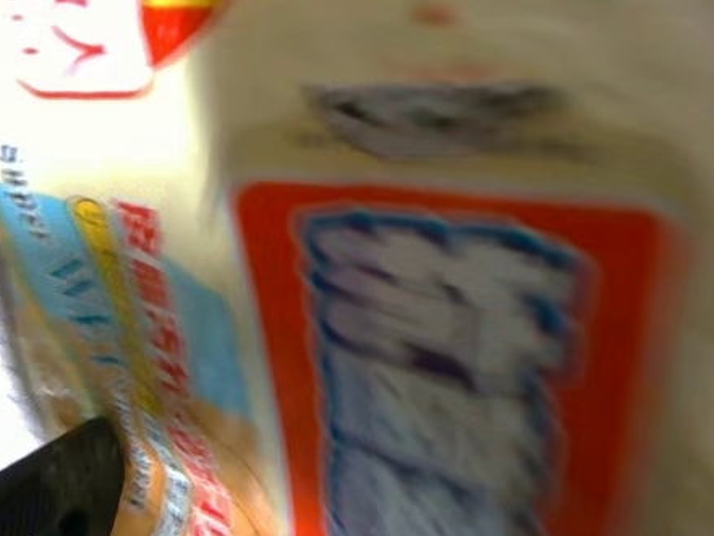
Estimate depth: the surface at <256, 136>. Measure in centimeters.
The surface at <256, 136> sits about 7.4 cm away.
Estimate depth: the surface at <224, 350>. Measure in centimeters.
The surface at <224, 350> sits about 8.6 cm away.
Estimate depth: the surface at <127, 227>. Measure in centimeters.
The surface at <127, 227> sits about 8.0 cm away.
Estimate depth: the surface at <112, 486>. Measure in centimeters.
The surface at <112, 486> sits about 9.3 cm away.
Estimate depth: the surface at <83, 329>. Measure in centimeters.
The surface at <83, 329> sits about 8.7 cm away.
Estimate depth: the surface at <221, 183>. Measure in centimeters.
The surface at <221, 183> sits about 7.7 cm away.
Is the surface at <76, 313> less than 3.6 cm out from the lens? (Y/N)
N.
